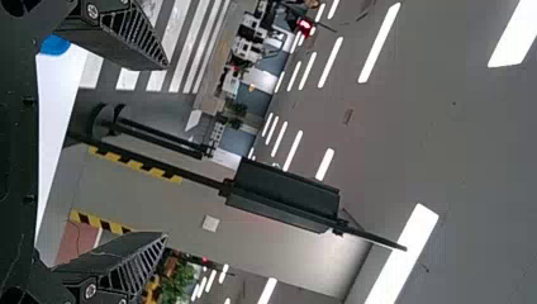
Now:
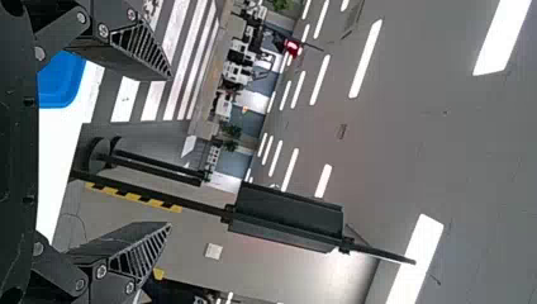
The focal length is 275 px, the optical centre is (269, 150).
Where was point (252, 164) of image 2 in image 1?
[256, 143]
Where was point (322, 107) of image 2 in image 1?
[330, 90]
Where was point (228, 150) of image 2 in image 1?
[233, 127]
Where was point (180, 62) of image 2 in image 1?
[189, 34]
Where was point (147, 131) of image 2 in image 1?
[152, 101]
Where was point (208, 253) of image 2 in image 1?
[205, 225]
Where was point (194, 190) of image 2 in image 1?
[195, 163]
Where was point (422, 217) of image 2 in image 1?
[418, 206]
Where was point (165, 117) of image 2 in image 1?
[171, 88]
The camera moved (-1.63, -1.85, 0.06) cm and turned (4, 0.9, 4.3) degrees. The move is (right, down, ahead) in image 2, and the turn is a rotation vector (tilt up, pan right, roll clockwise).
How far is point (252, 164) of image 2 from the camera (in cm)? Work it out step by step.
In image 1: (256, 143)
Lens distortion: small
With the camera's turn undone = (256, 143) rotated by (-4, -0.9, -4.3) degrees = (252, 163)
Parallax in y = 163 − 164 = -1 px, too small to triangulate
Estimated depth ≈ 796.3 cm
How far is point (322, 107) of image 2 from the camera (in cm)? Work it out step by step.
In image 1: (330, 90)
Lens distortion: small
With the camera's turn undone = (330, 90) rotated by (-4, -0.9, -4.3) degrees = (321, 106)
Parallax in x = 321 − 322 = -1 px, too small to triangulate
Estimated depth ≈ 526.7 cm
